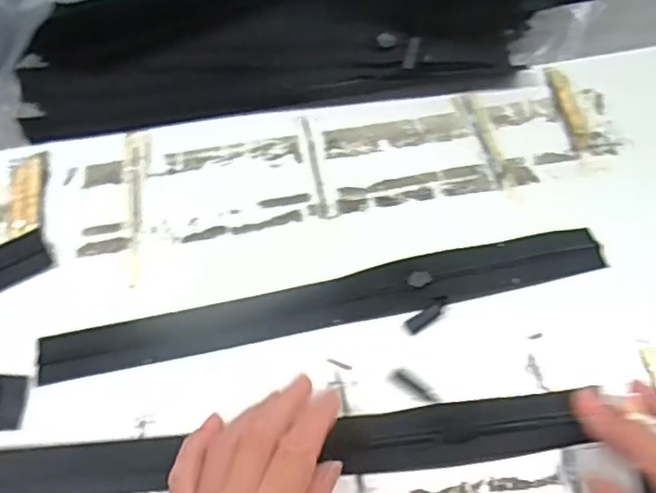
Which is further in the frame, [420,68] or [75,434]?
[420,68]

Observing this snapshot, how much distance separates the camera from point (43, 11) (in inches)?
16.37

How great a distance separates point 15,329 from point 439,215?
276mm

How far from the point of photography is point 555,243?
16.94 inches

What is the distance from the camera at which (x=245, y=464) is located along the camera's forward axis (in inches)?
12.43

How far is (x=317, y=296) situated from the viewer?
41.3cm

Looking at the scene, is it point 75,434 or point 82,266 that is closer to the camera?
point 75,434

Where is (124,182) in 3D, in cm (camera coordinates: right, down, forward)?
(-14.1, -4.4, 46.1)

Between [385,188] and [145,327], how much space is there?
0.183 metres

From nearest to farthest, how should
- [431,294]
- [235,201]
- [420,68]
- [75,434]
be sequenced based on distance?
[75,434], [431,294], [235,201], [420,68]

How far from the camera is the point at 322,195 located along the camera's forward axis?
1.492ft

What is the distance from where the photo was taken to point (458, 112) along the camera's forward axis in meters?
0.490

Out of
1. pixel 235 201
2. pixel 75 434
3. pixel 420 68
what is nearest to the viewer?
pixel 75 434

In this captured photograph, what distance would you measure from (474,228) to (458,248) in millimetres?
21

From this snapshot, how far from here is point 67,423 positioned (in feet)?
1.227

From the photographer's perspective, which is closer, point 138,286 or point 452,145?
point 138,286

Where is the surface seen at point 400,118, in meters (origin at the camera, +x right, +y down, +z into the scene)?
(0.053, -0.094, 0.488)

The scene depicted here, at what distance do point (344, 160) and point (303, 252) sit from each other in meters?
0.080

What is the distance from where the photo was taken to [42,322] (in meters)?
0.405

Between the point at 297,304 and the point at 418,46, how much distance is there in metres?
0.215

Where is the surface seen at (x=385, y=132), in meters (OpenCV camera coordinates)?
(0.042, -0.083, 0.482)

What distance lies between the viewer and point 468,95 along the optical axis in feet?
1.632

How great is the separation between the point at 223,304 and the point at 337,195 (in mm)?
109
